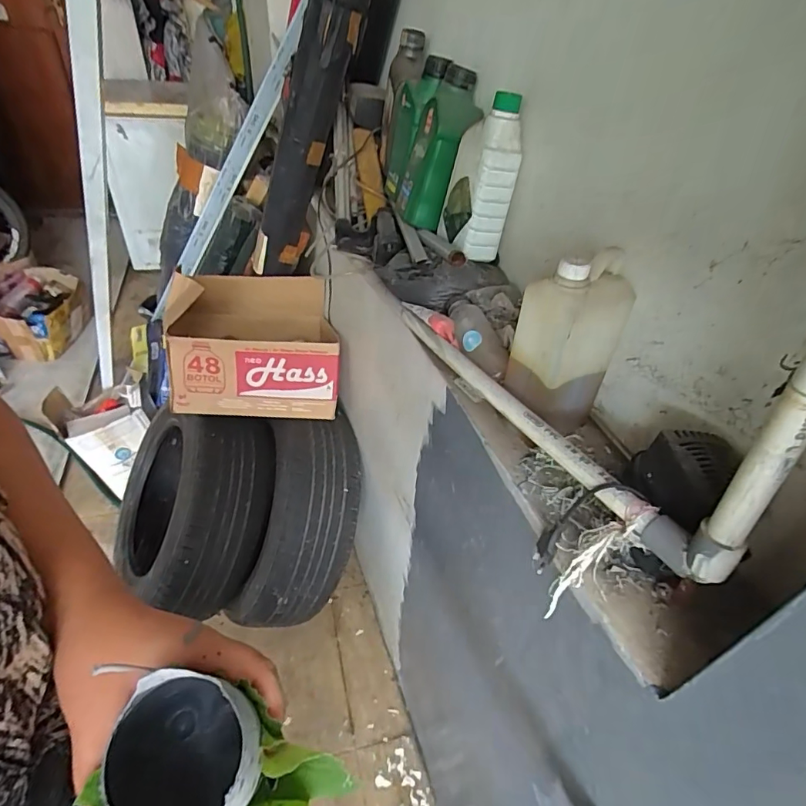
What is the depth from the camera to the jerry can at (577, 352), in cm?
50.9
